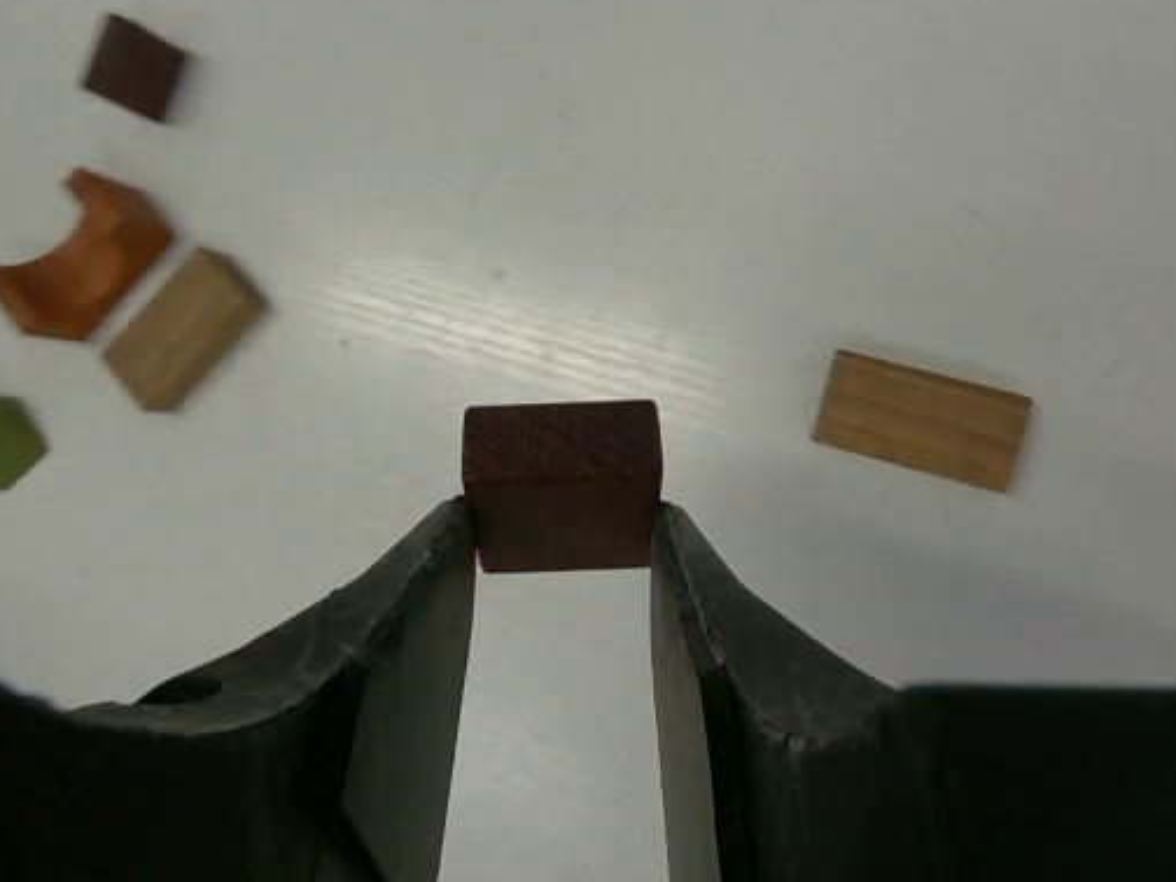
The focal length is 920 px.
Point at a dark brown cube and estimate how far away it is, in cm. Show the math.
Position in the image: (138, 66)
Endpoints: (119, 103), (151, 33)
Size in the image = sqrt((151 - 119)**2 + (103 - 33)**2) = 77 px
Real size ~ 2.8 cm
Distance from the camera = focal length * real size / size in the image = 920 * 2.8 / 77 = 33.5 cm
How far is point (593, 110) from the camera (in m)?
0.319
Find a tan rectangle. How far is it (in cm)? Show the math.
Position in the image: (953, 428)
Endpoints: (826, 394), (1020, 446)
Size in the image = sqrt((1020 - 826)**2 + (446 - 394)**2) = 201 px
Real size ~ 5.9 cm
Distance from the camera = focal length * real size / size in the image = 920 * 5.9 / 201 = 27.0 cm
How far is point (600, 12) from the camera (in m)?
0.320
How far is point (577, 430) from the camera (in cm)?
13.6
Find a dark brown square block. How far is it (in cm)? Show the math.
Position in the image: (558, 474)
Endpoints: (466, 490), (659, 483)
Size in the image = sqrt((659 - 466)**2 + (490 - 483)**2) = 193 px
Real size ~ 2.8 cm
Distance from the camera = focal length * real size / size in the image = 920 * 2.8 / 193 = 13.3 cm
